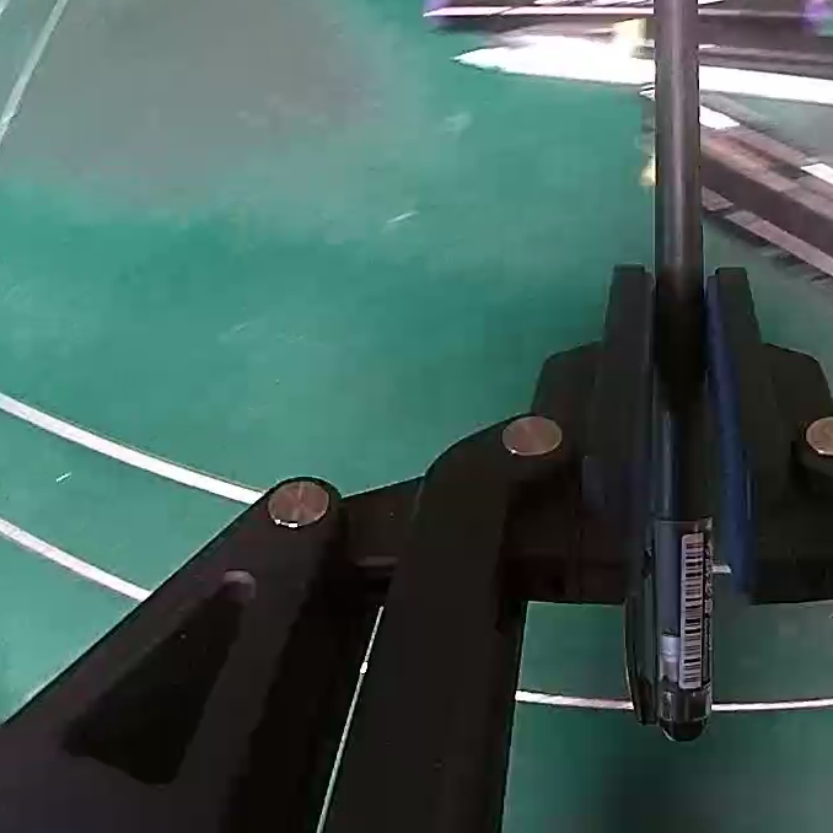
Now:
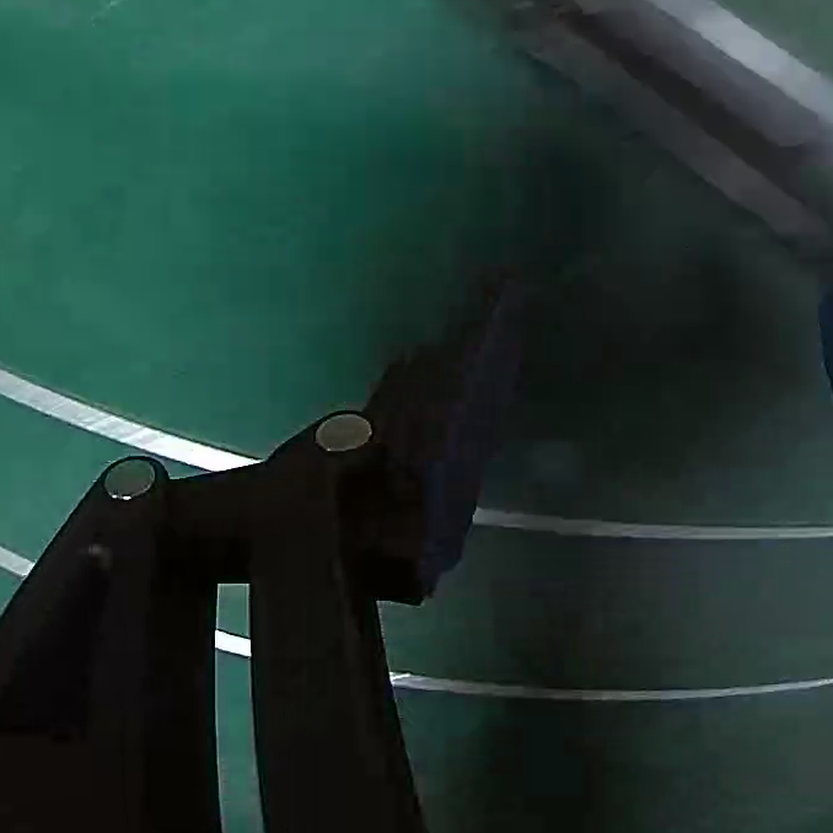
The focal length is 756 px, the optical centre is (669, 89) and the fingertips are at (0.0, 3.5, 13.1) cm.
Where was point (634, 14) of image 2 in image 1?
[804, 187]
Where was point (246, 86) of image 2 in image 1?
[521, 279]
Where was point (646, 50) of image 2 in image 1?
[817, 211]
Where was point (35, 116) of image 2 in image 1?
[342, 313]
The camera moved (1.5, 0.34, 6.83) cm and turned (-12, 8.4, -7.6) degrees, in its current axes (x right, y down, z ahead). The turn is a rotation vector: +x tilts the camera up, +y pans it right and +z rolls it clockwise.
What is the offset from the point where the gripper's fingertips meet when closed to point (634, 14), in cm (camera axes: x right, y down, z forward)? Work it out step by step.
Same point in image 1: (804, 187)
Lens distortion: small
Without the rotation = (804, 187) rotated by (12, -8.4, 7.6) degrees = (688, 37)
Disparity in x = 688 − 634 = 54 px
Pixels from centre = 688 − 669 = 19 px
Depth = (focal length × move right − pixels from centre × move ahead) / disparity = (756 × 1.5 − 19 × 6.83) / 54 = (1134 − 129.77) / 54 = 1004.23 / 54 = 18.6 cm
Right of the camera = (x − centre x) × depth / focal length = (634 − 669) × 18.6 / 756 = -0.9 cm
Down from the camera = (y − centre y) × depth / focal length = (14 − 89) × 18.6 / 756 = -1.8 cm
Offset = (right, down, depth) − fingertips = (-0.9, -1.8, 18.6) − (0.0, 3.5, 13.1) = (-0.9, -5.3, 5.5) cm
Would the fingertips close on that exact spot? no
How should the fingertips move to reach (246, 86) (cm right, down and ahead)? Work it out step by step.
Same point in image 1: (521, 279)
Lens distortion: too large to triangulate
Depth ≈ 15.7 cm
Right of the camera ≈ -9.9 cm
Down from the camera ≈ -0.1 cm
Offset = (right, down, depth) − fingertips = (-9.9, -0.1, 15.7) − (0.0, 3.5, 13.1) = (-9.9, -3.6, 2.6) cm
Would the fingertips close on that exact spot? no
